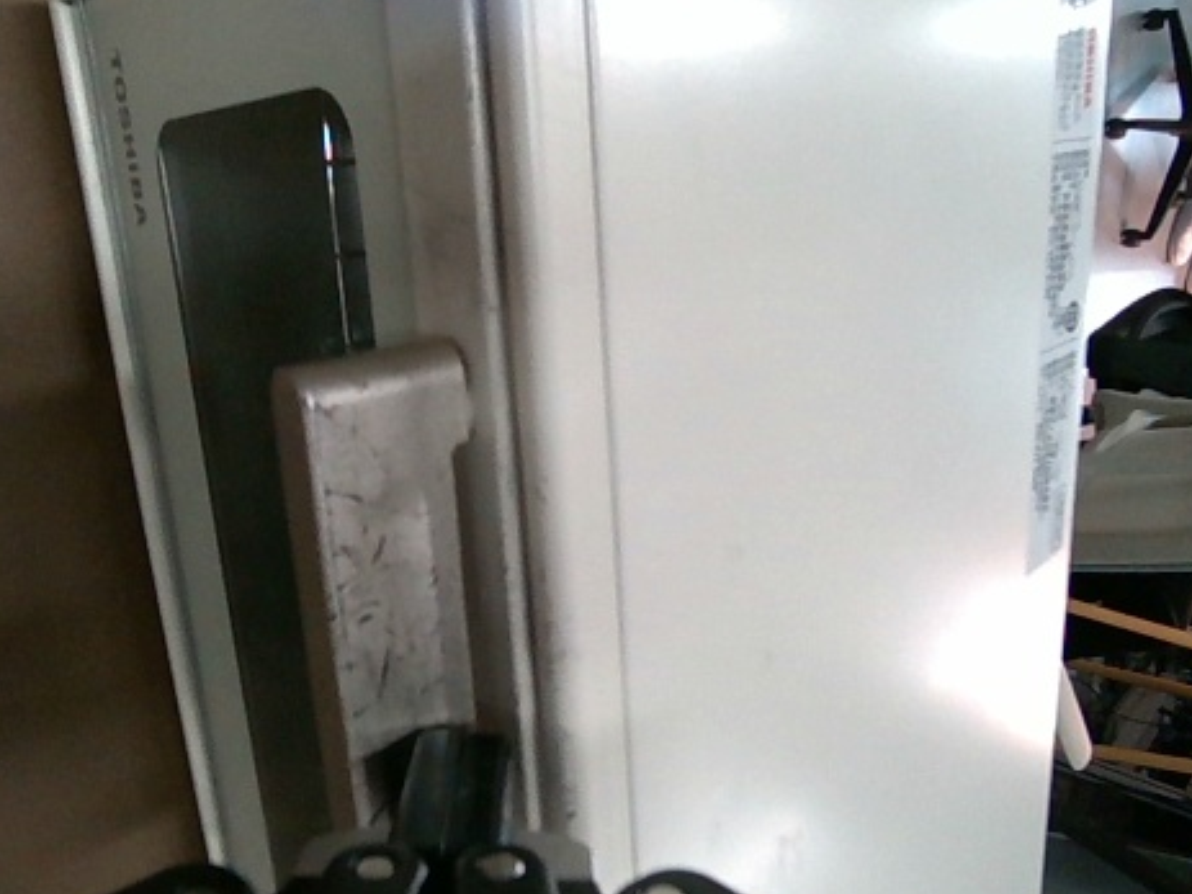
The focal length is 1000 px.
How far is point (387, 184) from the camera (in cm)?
15.5
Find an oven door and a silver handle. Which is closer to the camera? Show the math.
Oven door: pixel (232, 367), depth ~ 22.7 cm
Silver handle: pixel (379, 557), depth ~ 14.3 cm
Comparison: 14.3 < 22.7
Answer: silver handle
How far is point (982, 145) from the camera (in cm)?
21.0
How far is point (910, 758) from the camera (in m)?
0.23
